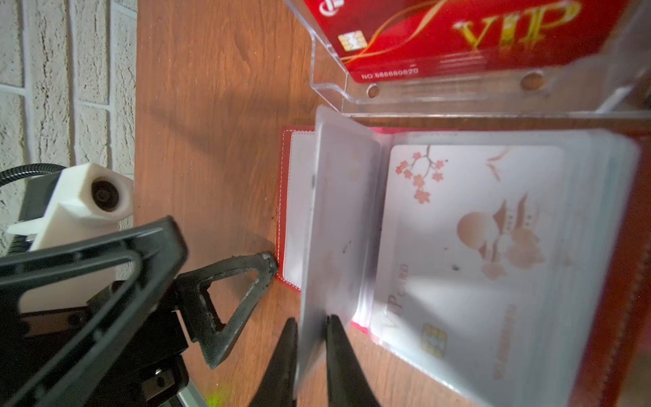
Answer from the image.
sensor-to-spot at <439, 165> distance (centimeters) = 9.3
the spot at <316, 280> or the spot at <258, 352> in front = spot at <316, 280>
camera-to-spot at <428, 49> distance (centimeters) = 9.0
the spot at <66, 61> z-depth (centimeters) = 34.9
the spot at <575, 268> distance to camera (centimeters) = 6.9
